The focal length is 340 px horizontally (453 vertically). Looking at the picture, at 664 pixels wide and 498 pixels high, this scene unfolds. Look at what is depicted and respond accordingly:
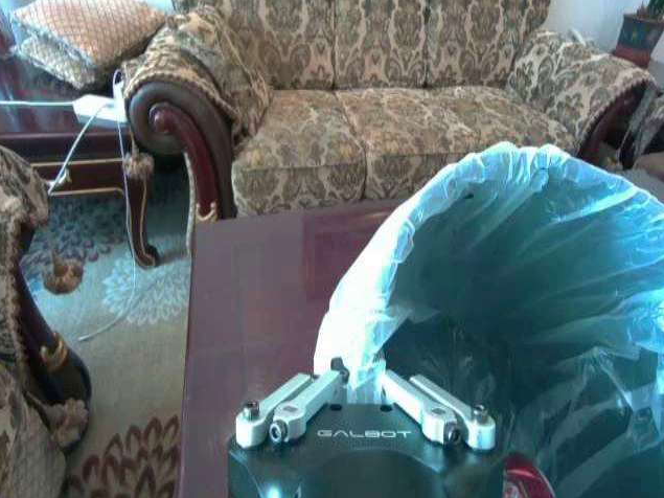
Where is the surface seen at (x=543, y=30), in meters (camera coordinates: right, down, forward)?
(1.228, -0.950, 1.948)

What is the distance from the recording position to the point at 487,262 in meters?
0.253

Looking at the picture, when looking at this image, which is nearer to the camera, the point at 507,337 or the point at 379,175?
the point at 507,337

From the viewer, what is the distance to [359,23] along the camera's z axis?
1727 millimetres

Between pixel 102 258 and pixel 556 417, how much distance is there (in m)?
1.756

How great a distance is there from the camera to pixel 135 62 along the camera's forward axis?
119.5 centimetres

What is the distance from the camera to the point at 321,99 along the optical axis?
1654 millimetres

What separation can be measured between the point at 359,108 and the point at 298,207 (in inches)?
21.74

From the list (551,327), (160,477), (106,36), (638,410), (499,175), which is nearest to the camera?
(499,175)

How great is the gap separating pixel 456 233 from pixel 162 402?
1172 millimetres

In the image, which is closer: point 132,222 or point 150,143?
point 150,143

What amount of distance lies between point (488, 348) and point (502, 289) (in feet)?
0.164

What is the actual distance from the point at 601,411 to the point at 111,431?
1.252 metres

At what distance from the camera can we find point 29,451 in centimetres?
77.0

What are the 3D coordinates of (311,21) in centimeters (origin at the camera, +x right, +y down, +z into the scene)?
(-10.1, -83.5, 166.3)

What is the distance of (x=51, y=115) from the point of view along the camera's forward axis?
1.236 m

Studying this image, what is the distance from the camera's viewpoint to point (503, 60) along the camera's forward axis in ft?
6.393

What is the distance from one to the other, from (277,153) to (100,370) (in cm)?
85.4

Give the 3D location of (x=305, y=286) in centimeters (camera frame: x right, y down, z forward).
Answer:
(-5.9, 6.3, 77.3)

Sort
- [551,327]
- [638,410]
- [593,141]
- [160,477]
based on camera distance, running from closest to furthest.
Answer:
[638,410] → [551,327] → [160,477] → [593,141]

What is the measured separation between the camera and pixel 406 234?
17.2 cm

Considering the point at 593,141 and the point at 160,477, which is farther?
the point at 593,141

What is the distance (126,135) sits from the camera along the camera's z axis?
120.6 centimetres
